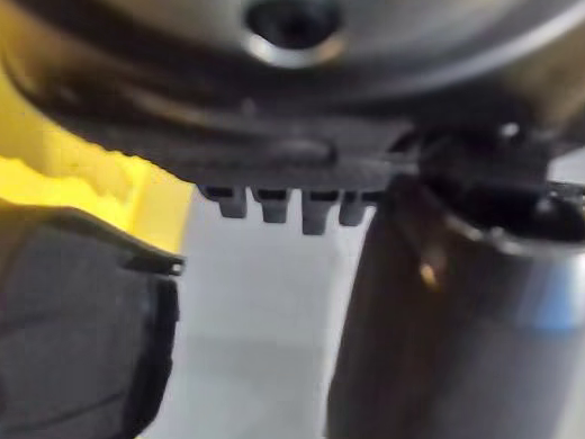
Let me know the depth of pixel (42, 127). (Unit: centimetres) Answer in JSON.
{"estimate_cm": 16.2}
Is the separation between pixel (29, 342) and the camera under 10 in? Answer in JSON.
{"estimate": true}
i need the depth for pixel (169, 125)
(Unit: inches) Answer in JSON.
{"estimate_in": 2.2}
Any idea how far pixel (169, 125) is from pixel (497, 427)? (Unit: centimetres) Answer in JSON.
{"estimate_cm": 6.8}
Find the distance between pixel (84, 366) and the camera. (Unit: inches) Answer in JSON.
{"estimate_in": 7.5}
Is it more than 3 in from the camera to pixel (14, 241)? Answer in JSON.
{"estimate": true}
